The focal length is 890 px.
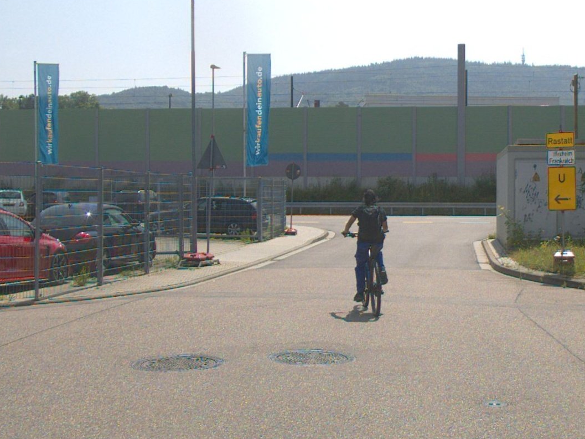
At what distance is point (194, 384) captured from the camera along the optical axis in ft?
24.5

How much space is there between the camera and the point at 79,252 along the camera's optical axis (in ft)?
52.2

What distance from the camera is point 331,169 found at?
61478 millimetres

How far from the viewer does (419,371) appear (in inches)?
314

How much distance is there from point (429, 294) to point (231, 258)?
9.80 metres

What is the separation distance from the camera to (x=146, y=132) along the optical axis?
64.1m

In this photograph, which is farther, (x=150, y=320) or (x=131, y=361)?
(x=150, y=320)

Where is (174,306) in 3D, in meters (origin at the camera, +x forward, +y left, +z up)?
(13.02, 1.68, -1.19)

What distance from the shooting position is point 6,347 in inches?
375

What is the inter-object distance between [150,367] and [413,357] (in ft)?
8.11

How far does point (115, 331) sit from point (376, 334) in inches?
117

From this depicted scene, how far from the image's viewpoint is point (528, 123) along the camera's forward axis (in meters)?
58.6

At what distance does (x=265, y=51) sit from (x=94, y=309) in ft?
102

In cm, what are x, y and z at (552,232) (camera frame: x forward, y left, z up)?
(2491, -737, -36)

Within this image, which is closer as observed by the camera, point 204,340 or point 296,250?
point 204,340

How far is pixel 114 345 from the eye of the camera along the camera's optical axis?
30.9 ft

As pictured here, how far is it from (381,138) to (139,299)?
156ft

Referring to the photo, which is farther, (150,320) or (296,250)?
(296,250)

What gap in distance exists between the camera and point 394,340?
9.65 meters

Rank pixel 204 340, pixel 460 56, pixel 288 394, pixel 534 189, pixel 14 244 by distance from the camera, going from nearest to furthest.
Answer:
pixel 288 394, pixel 204 340, pixel 14 244, pixel 534 189, pixel 460 56

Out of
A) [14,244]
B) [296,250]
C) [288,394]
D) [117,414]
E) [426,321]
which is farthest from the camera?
[296,250]

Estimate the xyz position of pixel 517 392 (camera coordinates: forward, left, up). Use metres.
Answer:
(7.07, -1.81, -1.32)

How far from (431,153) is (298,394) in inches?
2134
